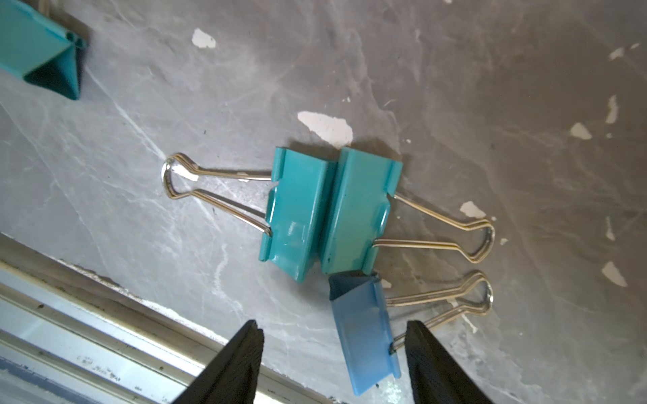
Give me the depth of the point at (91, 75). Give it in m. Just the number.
0.103
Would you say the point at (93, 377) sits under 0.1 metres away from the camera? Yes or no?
No.
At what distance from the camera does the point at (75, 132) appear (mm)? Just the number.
109
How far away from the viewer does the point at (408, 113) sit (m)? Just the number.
0.101
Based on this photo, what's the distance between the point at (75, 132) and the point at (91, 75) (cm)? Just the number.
2.7
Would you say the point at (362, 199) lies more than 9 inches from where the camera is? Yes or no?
No.
